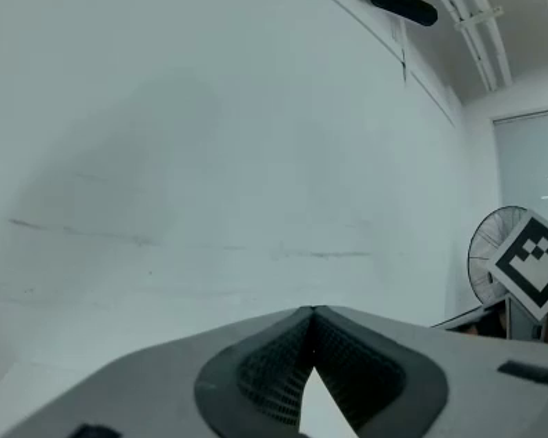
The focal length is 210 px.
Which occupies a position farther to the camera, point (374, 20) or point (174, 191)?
point (374, 20)

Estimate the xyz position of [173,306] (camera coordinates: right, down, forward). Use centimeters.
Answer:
(-22.7, 19.3, 43.8)

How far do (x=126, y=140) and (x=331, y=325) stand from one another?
0.509m

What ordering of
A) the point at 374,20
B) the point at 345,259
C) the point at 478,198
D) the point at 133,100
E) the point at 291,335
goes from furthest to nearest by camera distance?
1. the point at 478,198
2. the point at 374,20
3. the point at 345,259
4. the point at 133,100
5. the point at 291,335

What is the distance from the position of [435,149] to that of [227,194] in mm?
1437

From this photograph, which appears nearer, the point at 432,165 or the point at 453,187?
the point at 432,165

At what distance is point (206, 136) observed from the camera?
47.6 cm

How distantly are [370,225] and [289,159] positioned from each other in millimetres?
423

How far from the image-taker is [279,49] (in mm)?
562

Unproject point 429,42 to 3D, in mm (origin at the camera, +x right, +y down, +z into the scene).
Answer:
(1611, -1923, 1397)

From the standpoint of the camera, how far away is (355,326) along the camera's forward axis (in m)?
0.081

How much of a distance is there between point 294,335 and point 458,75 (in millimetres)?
3359

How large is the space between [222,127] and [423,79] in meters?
1.618

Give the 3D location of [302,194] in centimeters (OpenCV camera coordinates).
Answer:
(8.4, -7.3, 60.2)

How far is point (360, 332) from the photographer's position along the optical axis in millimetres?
75

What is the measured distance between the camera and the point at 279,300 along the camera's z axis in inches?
22.05

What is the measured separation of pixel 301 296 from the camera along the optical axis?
595 mm

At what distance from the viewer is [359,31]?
772 millimetres

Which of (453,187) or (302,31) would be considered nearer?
(302,31)

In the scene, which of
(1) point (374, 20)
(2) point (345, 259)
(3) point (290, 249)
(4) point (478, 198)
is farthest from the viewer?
(4) point (478, 198)

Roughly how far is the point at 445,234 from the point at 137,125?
171.1 cm

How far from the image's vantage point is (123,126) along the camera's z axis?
38.9 cm

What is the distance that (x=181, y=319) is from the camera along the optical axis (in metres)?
0.444
